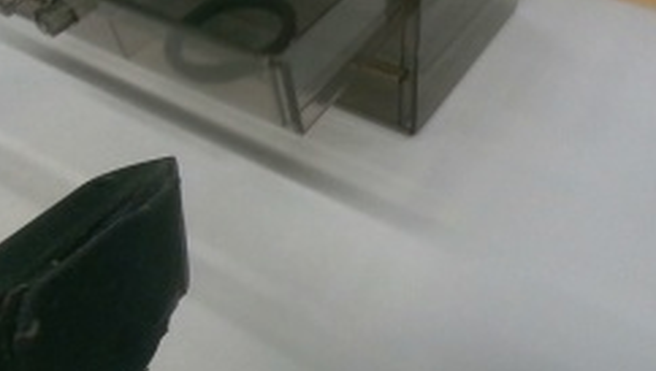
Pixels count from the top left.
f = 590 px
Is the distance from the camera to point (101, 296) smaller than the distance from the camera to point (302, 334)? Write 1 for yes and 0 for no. 1
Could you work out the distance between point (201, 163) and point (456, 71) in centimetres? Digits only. 13.3
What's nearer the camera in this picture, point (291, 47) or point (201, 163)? point (291, 47)
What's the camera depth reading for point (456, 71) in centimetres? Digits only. 29.5
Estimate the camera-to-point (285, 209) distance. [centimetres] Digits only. 26.0
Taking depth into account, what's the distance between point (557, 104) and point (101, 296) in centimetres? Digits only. 26.7
